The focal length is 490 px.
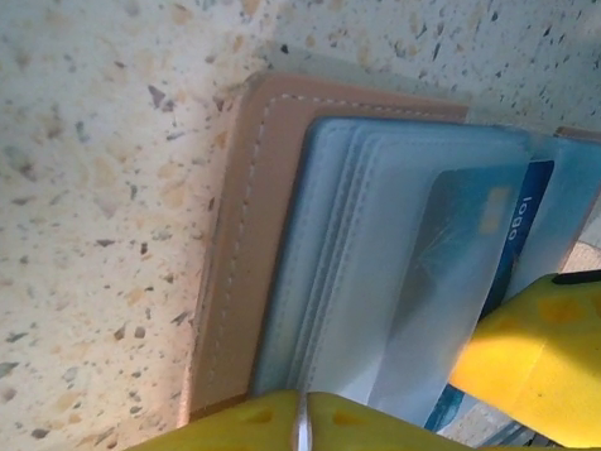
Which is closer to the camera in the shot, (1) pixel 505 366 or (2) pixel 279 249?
(2) pixel 279 249

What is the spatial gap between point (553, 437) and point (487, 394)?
0.88 inches

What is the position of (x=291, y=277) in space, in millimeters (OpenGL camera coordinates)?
(-2, -8, -80)

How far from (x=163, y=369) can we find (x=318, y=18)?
61 mm

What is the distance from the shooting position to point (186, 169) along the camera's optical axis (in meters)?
0.069

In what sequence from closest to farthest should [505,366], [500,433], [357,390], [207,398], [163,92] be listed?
[163,92], [207,398], [357,390], [505,366], [500,433]

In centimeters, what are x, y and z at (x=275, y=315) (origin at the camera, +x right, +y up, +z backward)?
(-0.4, -1.5, -8.2)

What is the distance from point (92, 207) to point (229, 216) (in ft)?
0.061

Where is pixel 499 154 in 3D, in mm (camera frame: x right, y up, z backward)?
(41, 14, -101)

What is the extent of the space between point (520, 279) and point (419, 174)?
79 mm

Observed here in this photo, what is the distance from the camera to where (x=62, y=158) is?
0.057 metres

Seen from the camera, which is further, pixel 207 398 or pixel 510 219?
pixel 510 219

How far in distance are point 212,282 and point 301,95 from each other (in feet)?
0.100

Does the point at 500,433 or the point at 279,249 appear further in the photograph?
the point at 500,433

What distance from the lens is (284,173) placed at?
0.240 ft

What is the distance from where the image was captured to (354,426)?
0.074 m

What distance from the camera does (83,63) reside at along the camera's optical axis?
0.179ft

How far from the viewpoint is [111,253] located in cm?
6.6

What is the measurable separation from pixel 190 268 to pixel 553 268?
0.141 meters

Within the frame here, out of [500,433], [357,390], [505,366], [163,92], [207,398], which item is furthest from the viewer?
[500,433]

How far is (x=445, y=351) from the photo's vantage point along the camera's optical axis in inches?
4.82

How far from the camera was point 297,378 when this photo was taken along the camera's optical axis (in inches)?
3.55

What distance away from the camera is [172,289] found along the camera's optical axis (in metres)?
0.076
